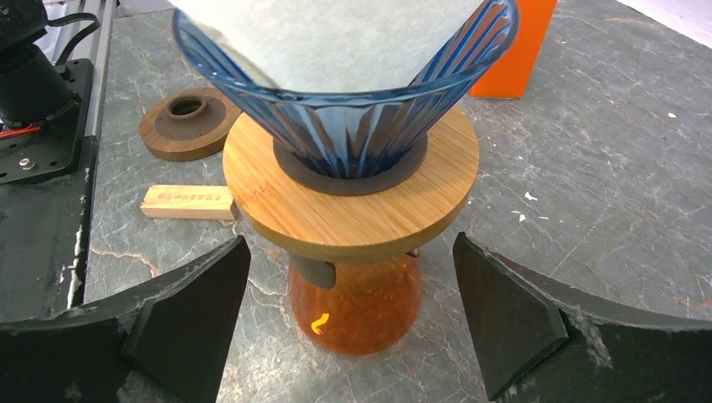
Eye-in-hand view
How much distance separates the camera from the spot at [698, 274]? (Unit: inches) roughly 10.1 in
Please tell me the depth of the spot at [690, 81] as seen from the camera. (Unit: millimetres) roughly 402 mm
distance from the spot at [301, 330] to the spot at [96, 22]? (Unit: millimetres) roughly 413 mm
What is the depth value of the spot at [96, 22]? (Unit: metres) roughly 0.401 m
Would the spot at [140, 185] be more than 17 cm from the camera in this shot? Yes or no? yes
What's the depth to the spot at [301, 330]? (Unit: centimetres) roughly 23.9 cm
